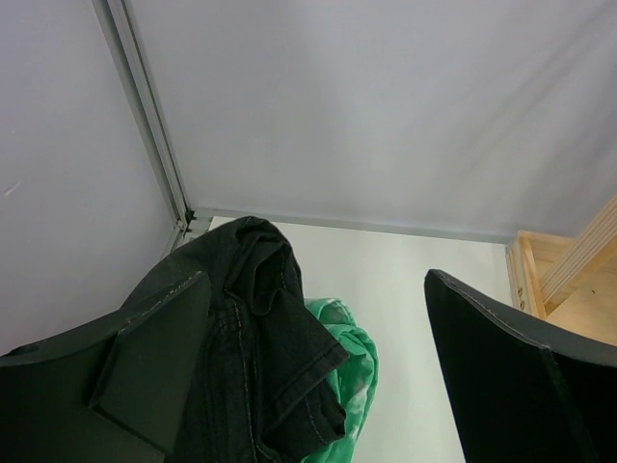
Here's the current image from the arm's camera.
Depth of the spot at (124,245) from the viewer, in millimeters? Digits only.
546
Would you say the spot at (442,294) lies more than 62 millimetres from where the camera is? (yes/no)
yes
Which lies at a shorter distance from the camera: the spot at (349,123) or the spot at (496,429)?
spot at (496,429)
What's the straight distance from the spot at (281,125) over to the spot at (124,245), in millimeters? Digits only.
288
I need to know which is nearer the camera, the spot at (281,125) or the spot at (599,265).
spot at (599,265)
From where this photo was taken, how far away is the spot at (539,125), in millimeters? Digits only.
510
